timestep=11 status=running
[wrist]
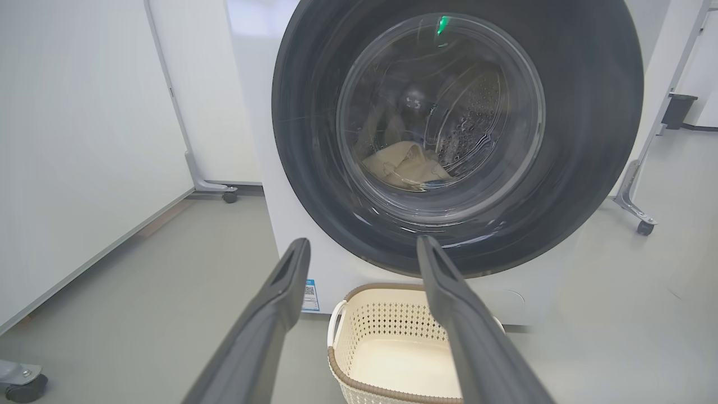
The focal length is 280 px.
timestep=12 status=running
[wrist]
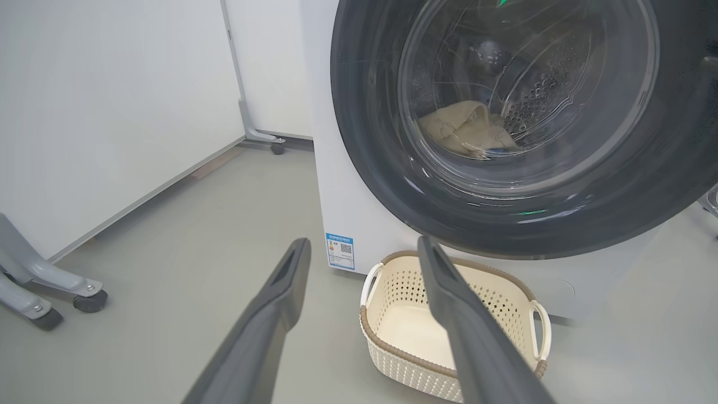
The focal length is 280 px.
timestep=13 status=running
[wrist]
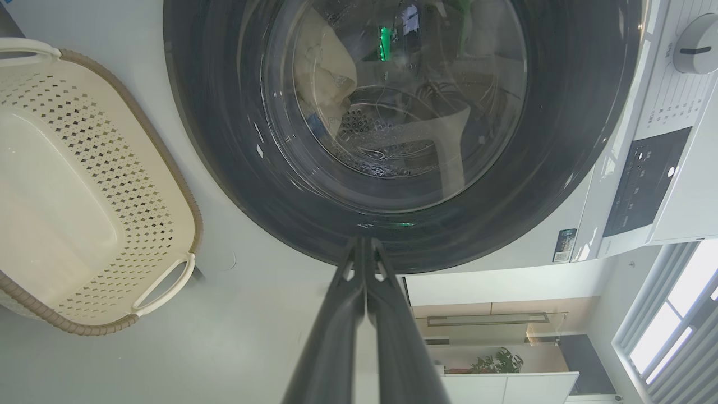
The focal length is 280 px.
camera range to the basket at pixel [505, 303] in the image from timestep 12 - 51.3 cm
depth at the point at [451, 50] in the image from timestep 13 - 33.7 cm
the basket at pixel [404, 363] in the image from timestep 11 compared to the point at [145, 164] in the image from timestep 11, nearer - the basket at pixel [404, 363] in the image from timestep 11
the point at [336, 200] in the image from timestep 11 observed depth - 50.1 cm
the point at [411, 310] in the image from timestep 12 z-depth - 61.3 cm
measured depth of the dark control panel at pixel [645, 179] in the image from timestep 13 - 39.1 cm
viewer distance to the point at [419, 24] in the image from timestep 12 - 38.5 cm
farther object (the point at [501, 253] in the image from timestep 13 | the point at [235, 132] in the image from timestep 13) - the point at [501, 253] in the image from timestep 13
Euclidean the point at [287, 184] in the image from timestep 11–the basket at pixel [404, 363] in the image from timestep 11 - 44.4 cm
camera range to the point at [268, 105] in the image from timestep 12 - 113.1 cm
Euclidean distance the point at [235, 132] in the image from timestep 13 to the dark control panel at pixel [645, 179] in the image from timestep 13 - 58.7 cm
